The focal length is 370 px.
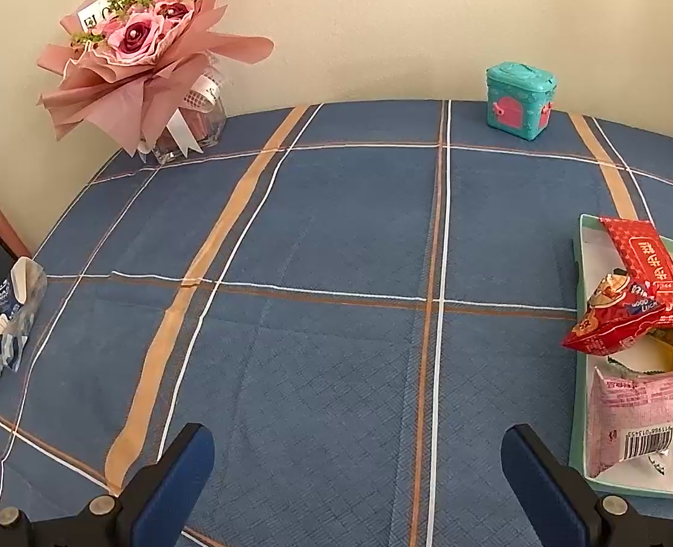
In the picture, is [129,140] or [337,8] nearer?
[129,140]

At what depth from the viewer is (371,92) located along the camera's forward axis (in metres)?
0.57

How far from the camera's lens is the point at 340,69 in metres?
0.55

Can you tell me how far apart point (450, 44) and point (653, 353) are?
0.50m

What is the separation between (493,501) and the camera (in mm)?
175

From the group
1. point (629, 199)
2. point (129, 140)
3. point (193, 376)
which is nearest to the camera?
point (193, 376)

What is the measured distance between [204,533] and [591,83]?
2.405 feet

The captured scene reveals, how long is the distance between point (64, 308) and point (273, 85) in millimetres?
479

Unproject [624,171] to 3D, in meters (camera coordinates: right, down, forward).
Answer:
(0.347, -0.140, 0.345)

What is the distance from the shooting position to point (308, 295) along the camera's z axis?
305 millimetres

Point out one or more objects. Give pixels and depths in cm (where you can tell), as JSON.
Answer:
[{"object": "teal plastic box", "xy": [518, 100], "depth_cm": 38.1}, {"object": "pink paper-wrapped bouquet", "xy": [145, 43], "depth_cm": 34.1}, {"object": "crumpled blue-and-white wrapper", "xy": [3, 320]}]

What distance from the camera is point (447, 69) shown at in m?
0.51

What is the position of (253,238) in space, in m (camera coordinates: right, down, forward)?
(-0.082, -0.036, 0.365)

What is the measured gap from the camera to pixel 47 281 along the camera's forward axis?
0.42 m

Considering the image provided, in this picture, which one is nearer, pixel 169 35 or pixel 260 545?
pixel 260 545

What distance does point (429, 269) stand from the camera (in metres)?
0.30

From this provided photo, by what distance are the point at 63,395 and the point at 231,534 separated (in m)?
0.23

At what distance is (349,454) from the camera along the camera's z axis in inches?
8.42
